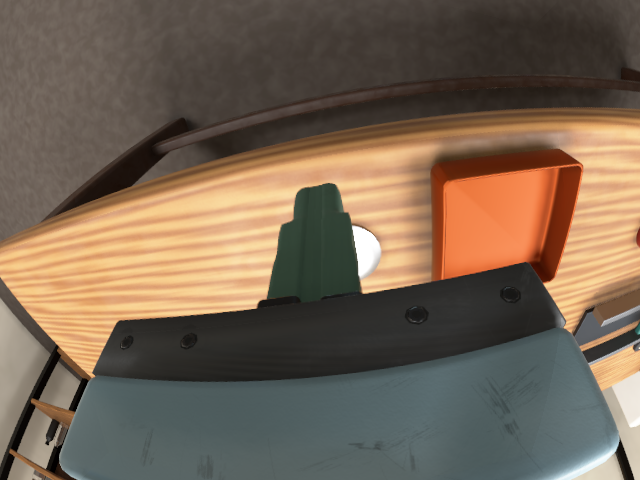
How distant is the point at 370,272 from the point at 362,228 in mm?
48

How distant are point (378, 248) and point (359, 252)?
0.017 m

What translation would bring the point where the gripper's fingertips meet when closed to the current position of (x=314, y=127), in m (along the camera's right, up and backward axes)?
(-0.018, 0.335, -0.787)

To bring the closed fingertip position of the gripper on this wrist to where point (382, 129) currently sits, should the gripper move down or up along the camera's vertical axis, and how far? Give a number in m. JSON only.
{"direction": "up", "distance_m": 0.067}

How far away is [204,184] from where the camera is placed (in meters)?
0.239

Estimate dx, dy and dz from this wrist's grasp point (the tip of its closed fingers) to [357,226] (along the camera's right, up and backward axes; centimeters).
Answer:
(3.0, -0.7, -10.3)

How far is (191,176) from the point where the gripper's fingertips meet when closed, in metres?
0.147

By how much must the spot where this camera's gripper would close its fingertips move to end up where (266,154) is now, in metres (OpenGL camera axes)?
(-0.042, 0.049, -0.086)

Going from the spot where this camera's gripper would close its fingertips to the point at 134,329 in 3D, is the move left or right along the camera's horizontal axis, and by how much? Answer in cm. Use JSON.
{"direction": "left", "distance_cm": 5.0}

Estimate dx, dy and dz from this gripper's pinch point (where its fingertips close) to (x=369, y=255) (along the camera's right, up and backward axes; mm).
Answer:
(43, -31, -117)

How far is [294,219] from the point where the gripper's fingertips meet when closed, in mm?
32

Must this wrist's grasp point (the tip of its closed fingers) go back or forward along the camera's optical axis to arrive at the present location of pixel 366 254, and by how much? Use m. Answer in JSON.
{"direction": "forward", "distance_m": 0.116}

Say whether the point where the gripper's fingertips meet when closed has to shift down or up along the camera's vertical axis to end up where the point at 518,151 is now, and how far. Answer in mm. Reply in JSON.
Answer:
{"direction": "up", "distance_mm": 54}

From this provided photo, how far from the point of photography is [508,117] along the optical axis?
0.690 ft

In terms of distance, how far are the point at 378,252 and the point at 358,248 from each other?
19mm

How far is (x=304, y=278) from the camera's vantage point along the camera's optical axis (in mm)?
95

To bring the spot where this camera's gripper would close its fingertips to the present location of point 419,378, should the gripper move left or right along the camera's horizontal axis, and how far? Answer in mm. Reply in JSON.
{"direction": "right", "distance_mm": 16}

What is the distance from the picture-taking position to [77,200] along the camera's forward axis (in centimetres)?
45.4

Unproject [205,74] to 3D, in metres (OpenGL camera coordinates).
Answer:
(-0.353, 0.511, -0.830)

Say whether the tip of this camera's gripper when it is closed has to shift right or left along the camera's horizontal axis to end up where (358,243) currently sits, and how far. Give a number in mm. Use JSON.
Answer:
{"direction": "right", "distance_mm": 32}
